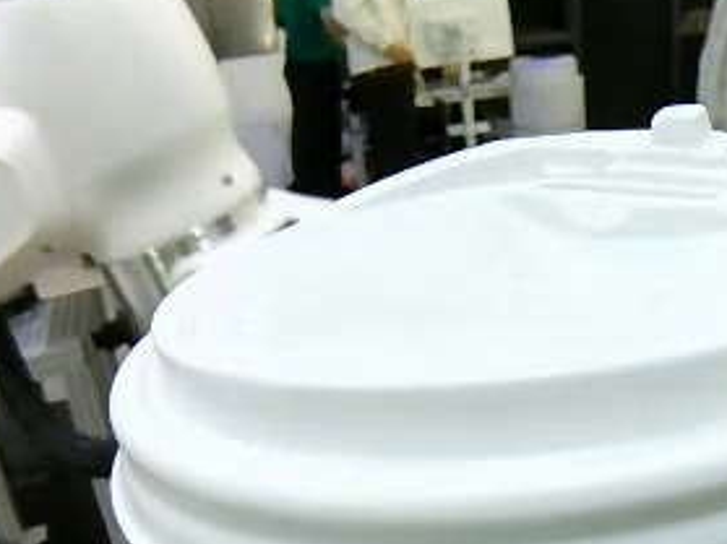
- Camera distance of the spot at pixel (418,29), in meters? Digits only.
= 4.93
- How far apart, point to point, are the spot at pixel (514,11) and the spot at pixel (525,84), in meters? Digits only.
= 2.43
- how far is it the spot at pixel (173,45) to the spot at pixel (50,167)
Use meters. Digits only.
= 0.07
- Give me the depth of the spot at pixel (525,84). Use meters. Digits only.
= 4.38
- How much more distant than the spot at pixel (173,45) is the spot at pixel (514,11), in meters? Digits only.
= 6.18
